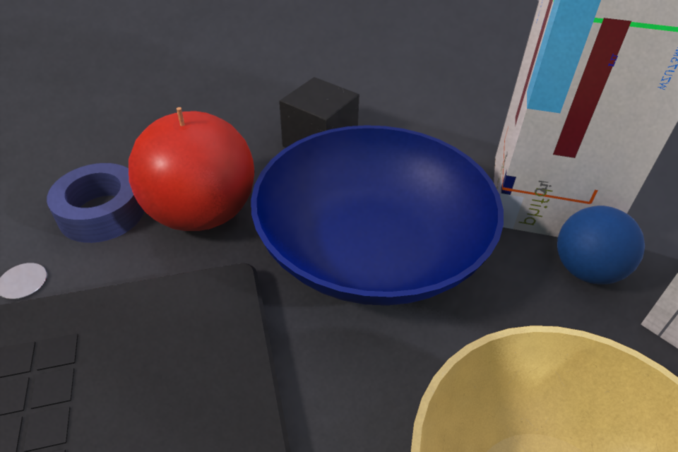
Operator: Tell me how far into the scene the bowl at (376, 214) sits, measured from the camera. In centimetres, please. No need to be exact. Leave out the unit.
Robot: 33
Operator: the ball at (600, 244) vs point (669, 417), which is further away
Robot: ball at (600, 244)
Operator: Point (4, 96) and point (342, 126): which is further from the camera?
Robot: point (4, 96)
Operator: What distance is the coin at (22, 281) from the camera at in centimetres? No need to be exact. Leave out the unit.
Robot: 29
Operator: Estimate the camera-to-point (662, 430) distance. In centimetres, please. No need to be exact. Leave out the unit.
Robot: 21
